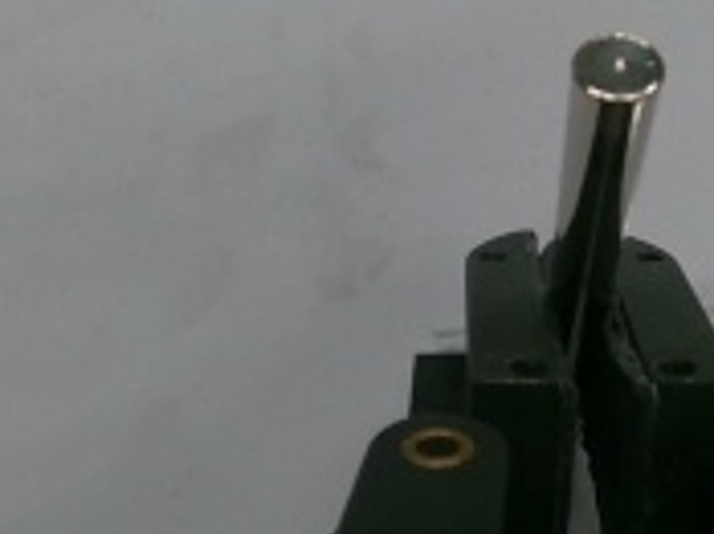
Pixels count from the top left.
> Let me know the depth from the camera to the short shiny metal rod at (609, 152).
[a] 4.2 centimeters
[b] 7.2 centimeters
[b]
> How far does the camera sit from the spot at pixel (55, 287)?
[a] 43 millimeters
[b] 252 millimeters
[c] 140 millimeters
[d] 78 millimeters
[c]
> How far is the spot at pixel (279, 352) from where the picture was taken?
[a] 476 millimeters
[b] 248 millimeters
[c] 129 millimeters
[c]
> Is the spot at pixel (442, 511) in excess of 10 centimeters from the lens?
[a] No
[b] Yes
[a]
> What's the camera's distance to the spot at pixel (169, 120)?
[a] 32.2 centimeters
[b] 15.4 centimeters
[b]
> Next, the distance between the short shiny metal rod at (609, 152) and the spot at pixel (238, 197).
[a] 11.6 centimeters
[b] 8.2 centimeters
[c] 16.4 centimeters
[b]
